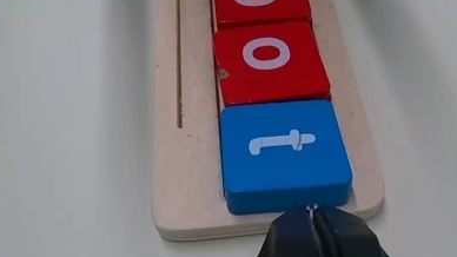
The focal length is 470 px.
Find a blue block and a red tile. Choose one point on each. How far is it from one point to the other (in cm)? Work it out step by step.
Blue block: at (284, 149), depth ≈ 12.2 cm
Red tile: at (267, 63), depth ≈ 13.8 cm
Difference in the image plane ≈ 2.7 cm
Depth difference = 13.8 - 12.2 = 1.6 cm
Straight-line distance = √(difference in the image plane² + depth difference²) = √(2.7² + 1.6²) = 3.1 cm
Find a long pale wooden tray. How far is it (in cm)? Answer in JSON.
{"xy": [190, 210], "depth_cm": 12.4}
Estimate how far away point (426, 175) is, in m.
0.139
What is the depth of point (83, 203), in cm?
13.2
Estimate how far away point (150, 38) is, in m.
0.167
